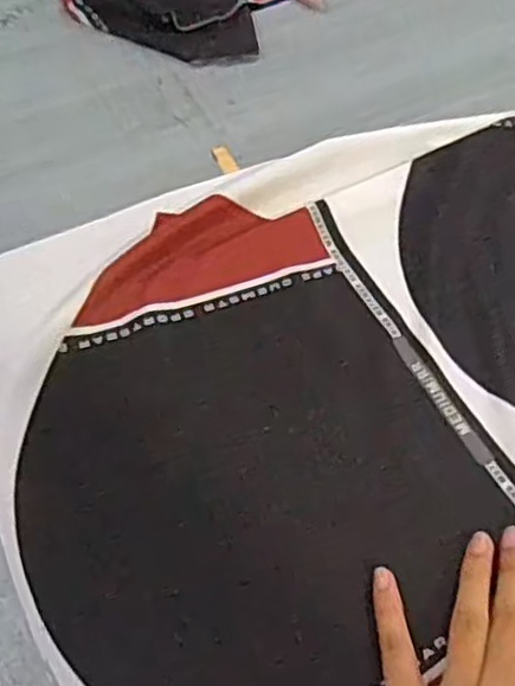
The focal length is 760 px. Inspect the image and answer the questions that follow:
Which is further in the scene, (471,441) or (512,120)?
(512,120)

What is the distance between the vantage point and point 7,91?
55.5 cm

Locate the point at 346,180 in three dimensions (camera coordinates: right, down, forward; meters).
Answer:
(0.057, -0.101, 0.488)

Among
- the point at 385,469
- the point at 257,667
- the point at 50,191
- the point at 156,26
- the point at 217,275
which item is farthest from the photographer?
the point at 156,26

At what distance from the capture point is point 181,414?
40.4cm

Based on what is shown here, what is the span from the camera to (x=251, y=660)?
1.073 ft

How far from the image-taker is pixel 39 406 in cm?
40.0

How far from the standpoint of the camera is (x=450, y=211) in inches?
18.67

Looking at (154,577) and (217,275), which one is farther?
(217,275)

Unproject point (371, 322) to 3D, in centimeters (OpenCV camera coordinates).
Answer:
(6.5, -1.1, 43.0)

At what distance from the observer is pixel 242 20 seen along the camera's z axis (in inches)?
23.34

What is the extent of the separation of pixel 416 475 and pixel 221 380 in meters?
0.117

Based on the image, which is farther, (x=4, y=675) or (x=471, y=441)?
(x=471, y=441)

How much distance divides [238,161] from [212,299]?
0.119 metres

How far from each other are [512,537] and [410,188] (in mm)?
235

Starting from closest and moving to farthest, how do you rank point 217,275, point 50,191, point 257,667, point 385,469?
point 257,667, point 385,469, point 217,275, point 50,191

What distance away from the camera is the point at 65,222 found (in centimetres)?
49.0

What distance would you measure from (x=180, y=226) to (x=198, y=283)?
38mm

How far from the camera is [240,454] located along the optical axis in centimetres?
39.1

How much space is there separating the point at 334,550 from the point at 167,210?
0.791ft

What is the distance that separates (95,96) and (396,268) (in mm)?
248

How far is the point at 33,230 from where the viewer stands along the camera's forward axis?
1.586ft

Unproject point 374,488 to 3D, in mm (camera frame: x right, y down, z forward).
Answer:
(59, 74, 375)
